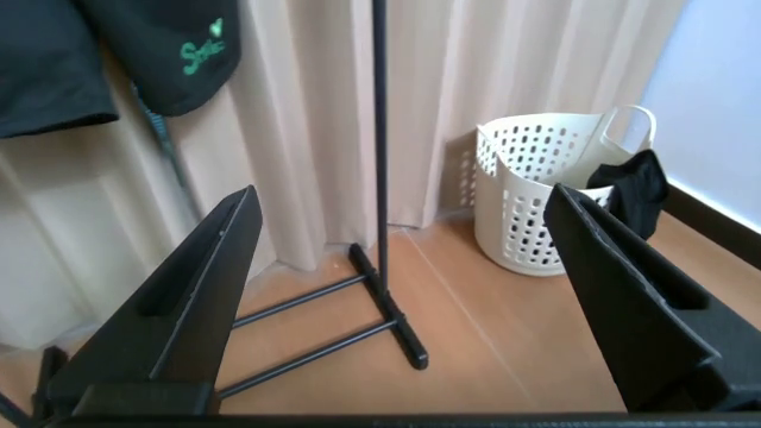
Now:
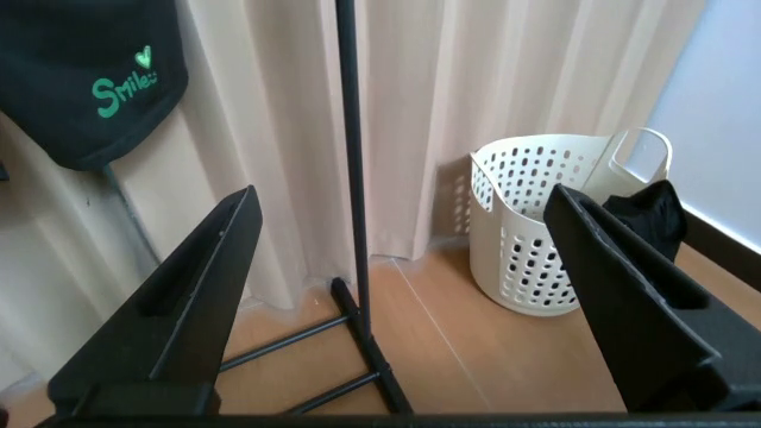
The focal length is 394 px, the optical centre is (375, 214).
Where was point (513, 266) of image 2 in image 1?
[514, 227]
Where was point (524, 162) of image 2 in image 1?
[524, 139]
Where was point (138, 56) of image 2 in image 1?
[212, 26]
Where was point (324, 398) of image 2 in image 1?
[346, 343]
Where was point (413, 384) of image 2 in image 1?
[425, 332]
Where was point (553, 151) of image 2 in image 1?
[550, 129]
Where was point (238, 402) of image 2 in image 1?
[270, 347]
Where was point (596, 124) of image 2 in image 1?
[591, 101]
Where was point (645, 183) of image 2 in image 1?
[631, 154]
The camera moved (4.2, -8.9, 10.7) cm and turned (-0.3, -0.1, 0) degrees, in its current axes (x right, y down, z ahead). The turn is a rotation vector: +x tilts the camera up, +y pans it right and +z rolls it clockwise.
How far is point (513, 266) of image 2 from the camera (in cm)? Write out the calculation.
Match in image 1: (514, 227)
Lens distortion: small
Without the rotation = (514, 227) rotated by (0.3, 0.1, 0) degrees = (515, 225)
Disparity in y = 225 − 266 = -41 px
Pixels from centre = 225 − 214 = 11 px
Depth = (focal length × move down − pixels from centre × move ahead) / disparity = (394 × (-8.9) − 11 × 10.7) / (-41) = (-3506.6 − 117.7) / (-41) = -3624.3 / (-41) = 88.4 cm
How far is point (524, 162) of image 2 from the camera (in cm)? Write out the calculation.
Match in image 1: (524, 139)
Lens distortion: small
Without the rotation = (524, 139) rotated by (0.3, 0.1, 0) degrees = (525, 137)
Disparity in y = 137 − 162 = -25 px
Pixels from centre = 137 − 214 = -77 px
Depth = (focal length × move down − pixels from centre × move ahead) / disparity = (394 × (-8.9) − (-77) × 10.7) / (-25) = (-3506.6 − (-823.9)) / (-25) = -2682.7 / (-25) = 107.3 cm
